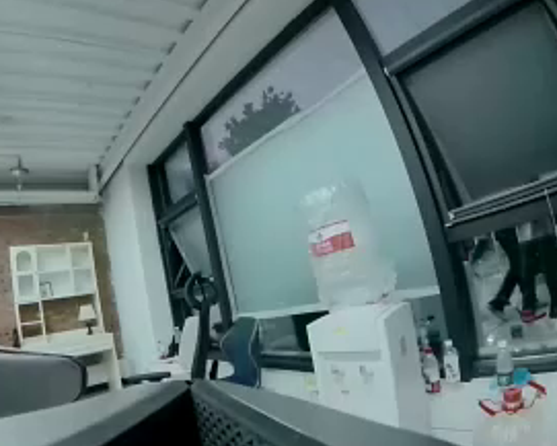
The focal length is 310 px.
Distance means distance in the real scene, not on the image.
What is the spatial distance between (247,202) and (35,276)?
269.6 centimetres

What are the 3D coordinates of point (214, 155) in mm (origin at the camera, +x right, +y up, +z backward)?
(-554, 614, -2702)

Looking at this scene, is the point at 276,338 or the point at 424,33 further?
the point at 276,338

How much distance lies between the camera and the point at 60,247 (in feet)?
10.351

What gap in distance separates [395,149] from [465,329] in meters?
0.931

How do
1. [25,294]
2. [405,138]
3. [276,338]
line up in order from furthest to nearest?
[25,294] > [276,338] > [405,138]

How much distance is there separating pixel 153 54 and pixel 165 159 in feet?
4.622

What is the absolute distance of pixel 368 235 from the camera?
3.679 ft

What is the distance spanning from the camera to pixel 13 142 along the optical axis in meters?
2.383

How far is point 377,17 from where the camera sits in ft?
5.264

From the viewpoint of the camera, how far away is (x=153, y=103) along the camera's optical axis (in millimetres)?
2549

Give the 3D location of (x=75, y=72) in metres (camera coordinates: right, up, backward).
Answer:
(-1.560, 1.247, -1.992)

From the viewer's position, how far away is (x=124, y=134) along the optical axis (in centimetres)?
301.0

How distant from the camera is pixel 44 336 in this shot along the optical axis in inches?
108.26

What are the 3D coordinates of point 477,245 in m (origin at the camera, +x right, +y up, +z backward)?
(0.927, -0.096, -1.389)

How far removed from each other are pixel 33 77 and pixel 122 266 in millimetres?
2341

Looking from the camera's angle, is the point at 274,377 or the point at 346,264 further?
the point at 274,377

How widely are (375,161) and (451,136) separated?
0.415 meters

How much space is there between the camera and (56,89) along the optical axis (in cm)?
205.2

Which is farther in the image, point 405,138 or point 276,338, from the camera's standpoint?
point 276,338

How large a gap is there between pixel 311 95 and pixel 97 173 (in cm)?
317.9

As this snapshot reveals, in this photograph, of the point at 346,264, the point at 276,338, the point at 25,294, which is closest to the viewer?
the point at 346,264

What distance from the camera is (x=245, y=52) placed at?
7.098 feet
